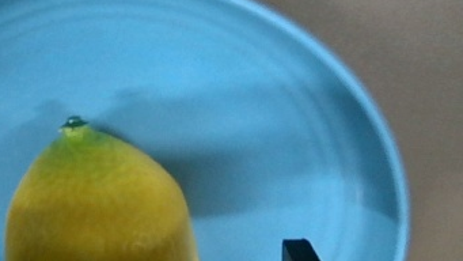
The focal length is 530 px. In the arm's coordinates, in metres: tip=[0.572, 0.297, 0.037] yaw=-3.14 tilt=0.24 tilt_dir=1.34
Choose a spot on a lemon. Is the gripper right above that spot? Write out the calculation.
Lemon: at (103, 250)
Where the gripper would land: (129, 247)
Gap right in the image ≈ -0.006 m
Gap up in the image ≈ 0.009 m
Image right, in the arm's axes = (cos(yaw), sin(yaw)) = (cos(-3.14), sin(-3.14)) = (-1.000, -0.002)
Image up, in the arm's axes = (-sin(yaw), cos(yaw)) = (0.002, -1.000)
Move = gap right × image right + gap up × image up = -0.006 × (-1.000, -0.002) + 0.009 × (0.002, -1.000) = (0.006, -0.009) m
Target = tip + move = (0.572, 0.297) + (0.006, -0.009) = (0.578, 0.288) m
Distance to move = √(0.006² + (-0.009)²) = 0.011 m
Lined up (within 0.02 m)? 0.011 < 0.02, so yes
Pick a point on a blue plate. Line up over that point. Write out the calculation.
Blue plate: at (268, 68)
Where the gripper would land: (129, 247)
Gap right in the image ≈ 0.044 m
Gap up in the image ≈ 0.049 m
Image right, in the arm's axes = (cos(yaw), sin(yaw)) = (cos(-3.14), sin(-3.14)) = (-1.000, -0.002)
Image up, in the arm's axes = (-sin(yaw), cos(yaw)) = (0.002, -1.000)
Move = gap right × image right + gap up × image up = 0.044 × (-1.000, -0.002) + 0.049 × (0.002, -1.000) = (-0.044, -0.049) m
Target = tip + move = (0.572, 0.297) + (-0.044, -0.049) = (0.528, 0.248) m
Distance to move = √((-0.044)² + (-0.049)²) = 0.066 m
Already lined up (within 0.02 m)? 0.066 ≥ 0.02, so no
